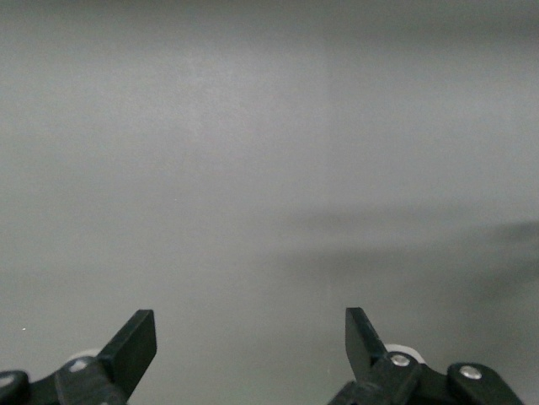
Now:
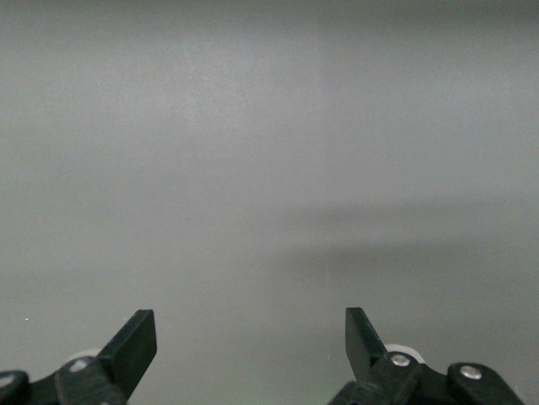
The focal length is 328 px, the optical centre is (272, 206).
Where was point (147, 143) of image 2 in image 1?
[150, 154]
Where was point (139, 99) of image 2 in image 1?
[143, 110]
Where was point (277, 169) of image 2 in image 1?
[280, 182]
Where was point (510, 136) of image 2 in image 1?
[513, 152]
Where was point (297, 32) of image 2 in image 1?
[302, 46]
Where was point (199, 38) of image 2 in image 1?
[204, 51]
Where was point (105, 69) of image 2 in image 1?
[109, 80]
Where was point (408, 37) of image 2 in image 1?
[413, 53]
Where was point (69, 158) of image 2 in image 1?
[71, 168]
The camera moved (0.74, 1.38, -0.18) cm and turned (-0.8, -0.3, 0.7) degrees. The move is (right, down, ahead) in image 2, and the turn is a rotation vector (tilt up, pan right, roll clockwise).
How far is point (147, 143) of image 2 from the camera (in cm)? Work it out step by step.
Same point in image 1: (150, 154)
Lens distortion: small
Corrected for the turn = (150, 154) rotated by (0.8, 0.3, -0.7) degrees = (151, 151)
Disparity in y = 151 - 143 = 8 px, too small to triangulate
Depth ~ 53.8 cm
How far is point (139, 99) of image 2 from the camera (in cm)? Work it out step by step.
Same point in image 1: (143, 110)
Lens distortion: small
Corrected for the turn = (143, 110) rotated by (0.8, 0.3, -0.7) degrees = (143, 107)
Disparity in y = 107 - 99 = 8 px, too small to triangulate
Depth ~ 52.4 cm
